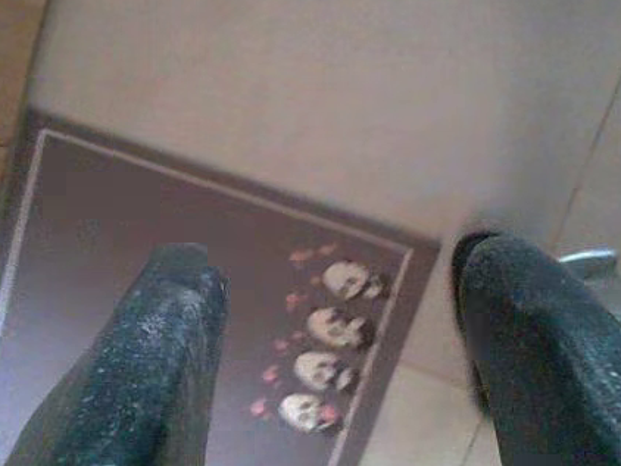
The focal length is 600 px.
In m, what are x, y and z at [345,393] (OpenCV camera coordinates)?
(0.036, 0.168, 0.627)

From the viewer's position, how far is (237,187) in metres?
0.62

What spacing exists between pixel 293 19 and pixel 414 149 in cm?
17.4

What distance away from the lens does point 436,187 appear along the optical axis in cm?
59.1

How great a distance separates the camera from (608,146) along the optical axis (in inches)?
22.27

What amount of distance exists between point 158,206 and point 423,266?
0.28 metres

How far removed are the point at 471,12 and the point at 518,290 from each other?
0.55m

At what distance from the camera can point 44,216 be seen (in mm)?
663

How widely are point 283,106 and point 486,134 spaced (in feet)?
0.66

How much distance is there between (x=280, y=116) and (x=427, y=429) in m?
0.36

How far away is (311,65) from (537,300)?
1.798 ft

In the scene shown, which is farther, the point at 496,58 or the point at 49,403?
the point at 496,58

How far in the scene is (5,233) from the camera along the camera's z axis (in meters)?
0.66

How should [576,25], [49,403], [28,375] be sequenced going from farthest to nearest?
[28,375] → [576,25] → [49,403]

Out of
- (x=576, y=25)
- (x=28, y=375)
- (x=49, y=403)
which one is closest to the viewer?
(x=49, y=403)

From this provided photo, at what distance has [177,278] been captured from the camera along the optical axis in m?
0.08

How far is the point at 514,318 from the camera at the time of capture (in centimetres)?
7.8

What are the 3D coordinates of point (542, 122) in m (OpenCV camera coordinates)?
(0.220, -0.105, 0.571)

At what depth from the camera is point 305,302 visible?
62.2 cm

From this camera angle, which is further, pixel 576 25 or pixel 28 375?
pixel 28 375

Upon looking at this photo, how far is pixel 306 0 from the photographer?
586 millimetres

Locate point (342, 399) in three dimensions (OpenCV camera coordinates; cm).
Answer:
(3.3, 17.5, 62.8)

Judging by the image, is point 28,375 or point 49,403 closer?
point 49,403
